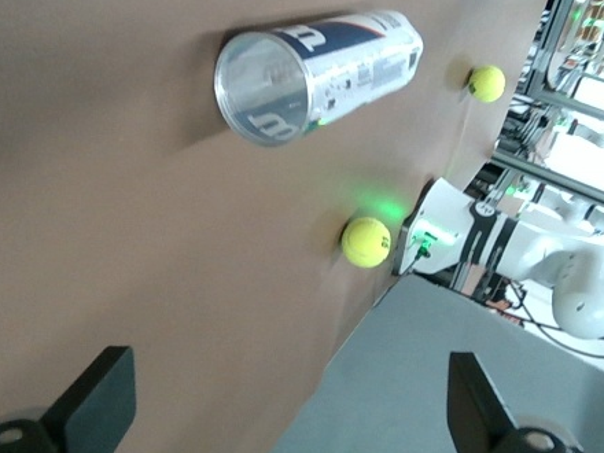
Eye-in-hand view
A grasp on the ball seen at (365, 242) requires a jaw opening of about 66 mm.
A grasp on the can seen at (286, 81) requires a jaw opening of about 69 mm.
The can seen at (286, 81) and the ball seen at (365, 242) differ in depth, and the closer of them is the can.
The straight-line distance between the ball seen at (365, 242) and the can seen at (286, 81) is 392 mm.
